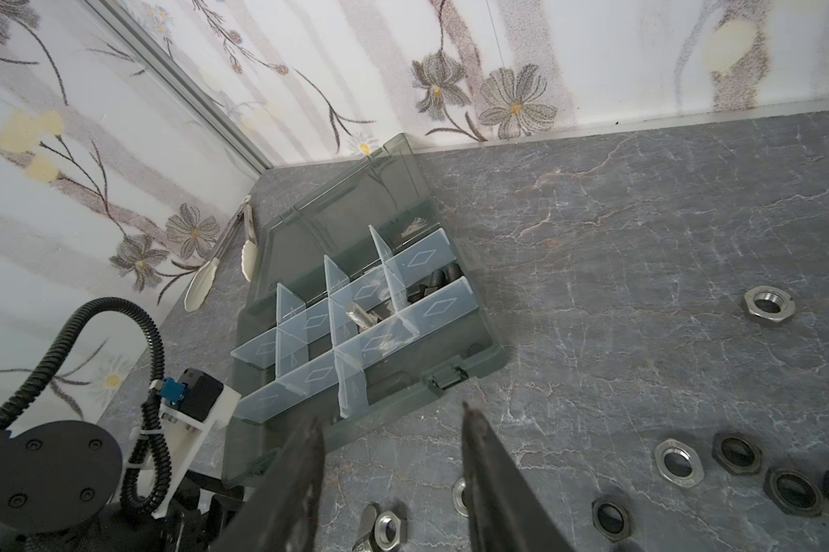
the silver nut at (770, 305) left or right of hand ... right
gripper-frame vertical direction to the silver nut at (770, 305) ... down
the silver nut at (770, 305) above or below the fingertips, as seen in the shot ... above
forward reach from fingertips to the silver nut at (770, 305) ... 14 centimeters
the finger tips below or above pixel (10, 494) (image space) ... above
